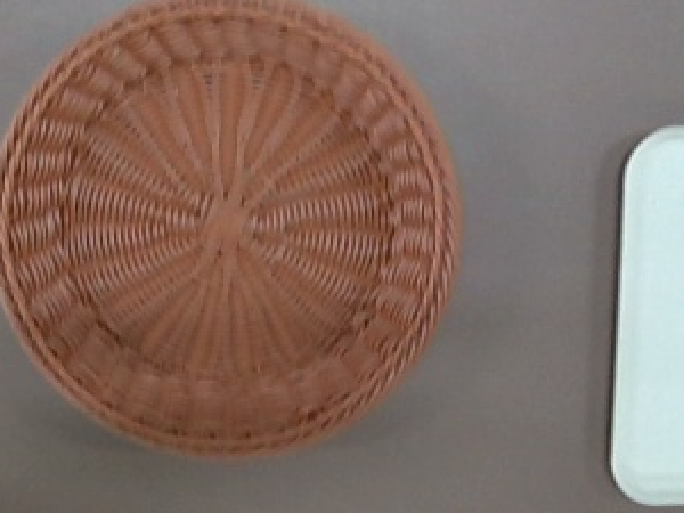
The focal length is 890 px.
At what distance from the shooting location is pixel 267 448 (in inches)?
22.38

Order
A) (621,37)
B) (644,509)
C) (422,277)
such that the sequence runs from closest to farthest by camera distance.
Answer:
(422,277) < (621,37) < (644,509)

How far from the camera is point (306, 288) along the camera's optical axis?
1.958 feet

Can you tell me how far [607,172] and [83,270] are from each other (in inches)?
14.27

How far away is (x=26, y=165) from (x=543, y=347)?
37.1 cm

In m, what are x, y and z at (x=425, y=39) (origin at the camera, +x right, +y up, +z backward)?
(0.054, 0.144, -0.594)

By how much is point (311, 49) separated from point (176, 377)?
23.6 centimetres

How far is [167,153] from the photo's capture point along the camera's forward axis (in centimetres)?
57.6

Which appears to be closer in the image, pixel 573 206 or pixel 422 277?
pixel 422 277

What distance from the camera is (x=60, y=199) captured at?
0.570 metres

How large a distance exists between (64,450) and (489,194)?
1.135ft

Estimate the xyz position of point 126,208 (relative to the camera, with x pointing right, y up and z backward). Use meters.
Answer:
(-0.144, 0.032, -0.580)

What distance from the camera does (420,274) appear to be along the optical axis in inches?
22.45

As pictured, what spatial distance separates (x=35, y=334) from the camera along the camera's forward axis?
1.794ft

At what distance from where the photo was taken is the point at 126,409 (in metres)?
0.566

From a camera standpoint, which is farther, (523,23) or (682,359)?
(682,359)

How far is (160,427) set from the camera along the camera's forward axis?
568 mm

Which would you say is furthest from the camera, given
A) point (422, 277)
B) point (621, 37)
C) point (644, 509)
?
point (644, 509)

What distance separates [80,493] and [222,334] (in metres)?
0.158

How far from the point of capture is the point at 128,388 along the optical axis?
0.576 m

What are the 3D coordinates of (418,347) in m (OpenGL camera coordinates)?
(0.047, -0.057, -0.562)

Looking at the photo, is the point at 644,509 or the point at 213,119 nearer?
the point at 213,119

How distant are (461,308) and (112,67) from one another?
28.6cm
